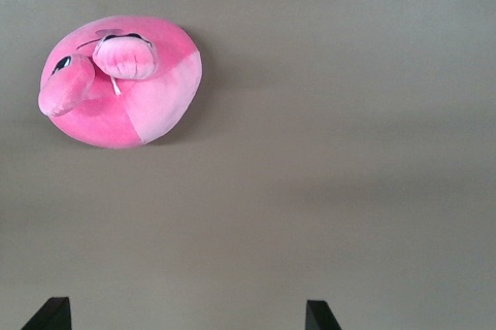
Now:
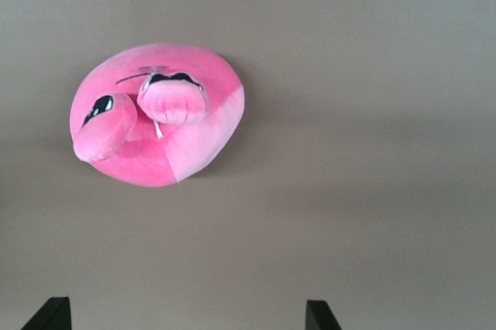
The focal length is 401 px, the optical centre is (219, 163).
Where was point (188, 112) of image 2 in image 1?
[137, 64]
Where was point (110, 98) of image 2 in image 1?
[69, 57]
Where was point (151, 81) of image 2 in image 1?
[104, 40]
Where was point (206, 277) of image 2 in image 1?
[183, 241]
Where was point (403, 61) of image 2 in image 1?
[350, 22]
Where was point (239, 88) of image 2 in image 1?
[195, 52]
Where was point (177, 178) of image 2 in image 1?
[141, 137]
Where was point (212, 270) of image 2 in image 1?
[189, 233]
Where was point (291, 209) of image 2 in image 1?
[257, 170]
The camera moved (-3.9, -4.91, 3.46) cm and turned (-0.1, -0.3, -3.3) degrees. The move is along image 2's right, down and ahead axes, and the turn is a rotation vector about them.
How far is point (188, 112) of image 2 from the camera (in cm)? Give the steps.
In image 1: (137, 64)
Lens distortion: small
Corrected for the turn = (137, 64) rotated by (0.1, 0.3, 3.3) degrees = (145, 59)
Disparity in y = 59 − 112 = -53 px
Pixels from centre = 59 − 163 = -104 px
Depth = (focal length × move down − pixels from centre × move ahead) / disparity = (401 × (-4.91) − (-104) × 3.46) / (-53) = (-1968.91 − (-359.84)) / (-53) = -1609.07 / (-53) = 30.4 cm
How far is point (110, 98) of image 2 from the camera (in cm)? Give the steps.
In image 1: (69, 57)
Lens distortion: small
Corrected for the turn = (69, 57) rotated by (0.1, 0.3, 3.3) degrees = (78, 48)
Disparity in y = 48 − 98 = -50 px
Pixels from centre = 48 − 163 = -115 px
Depth = (focal length × move down − pixels from centre × move ahead) / disparity = (401 × (-4.91) − (-115) × 3.46) / (-50) = (-1968.91 − (-397.9)) / (-50) = -1571.01 / (-50) = 31.4 cm
